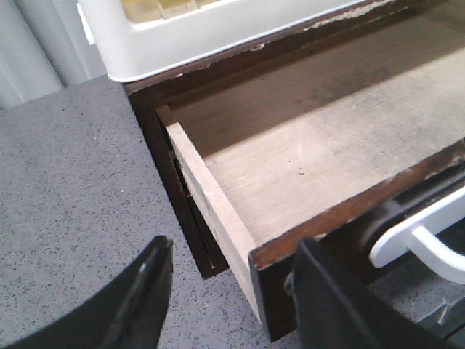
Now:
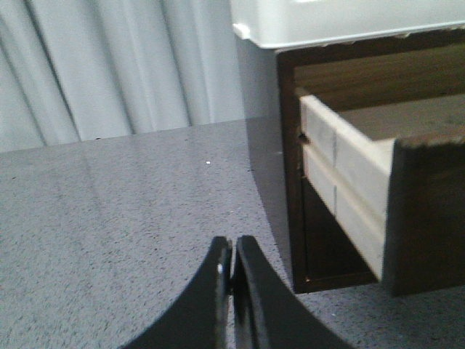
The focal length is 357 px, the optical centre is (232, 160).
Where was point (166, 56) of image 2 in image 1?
[8, 12]
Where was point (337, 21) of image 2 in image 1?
[187, 43]
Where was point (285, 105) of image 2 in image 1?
[152, 138]
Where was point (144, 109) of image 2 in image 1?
[2, 79]
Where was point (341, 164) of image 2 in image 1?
[215, 220]
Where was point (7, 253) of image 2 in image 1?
out of view
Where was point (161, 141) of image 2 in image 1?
[34, 116]
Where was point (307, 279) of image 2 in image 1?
[212, 266]
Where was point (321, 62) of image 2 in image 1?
[179, 91]
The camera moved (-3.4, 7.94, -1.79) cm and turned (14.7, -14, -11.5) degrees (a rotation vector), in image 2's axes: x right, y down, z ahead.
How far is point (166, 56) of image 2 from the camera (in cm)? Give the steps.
Same point in image 1: (8, 12)
Lens distortion: small
Corrected for the turn = (8, 12) rotated by (-14.7, 14, 11.5) degrees = (145, 94)
Parallax in y = 94 - 56 = 38 px
Pixels from centre = 94 - 160 = -66 px
Depth = (focal length * move down - pixels from centre * move ahead) / parallax = (357 * 7.94 - (-66) * (-1.79)) / 38 = (2834.58 - 118.14) / 38 = 2716.44 / 38 = 71.5 cm
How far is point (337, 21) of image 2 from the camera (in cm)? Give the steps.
Same point in image 1: (187, 43)
Lens distortion: small
Corrected for the turn = (187, 43) rotated by (-14.7, 14, 11.5) degrees = (289, 140)
Parallax in y = 140 - 21 = 119 px
Pixels from centre = 140 - 160 = -20 px
Depth = (focal length * move down - pixels from centre * move ahead) / parallax = (357 * 7.94 - (-20) * (-1.79)) / 119 = (2834.58 - 35.8) / 119 = 2798.78 / 119 = 23.5 cm
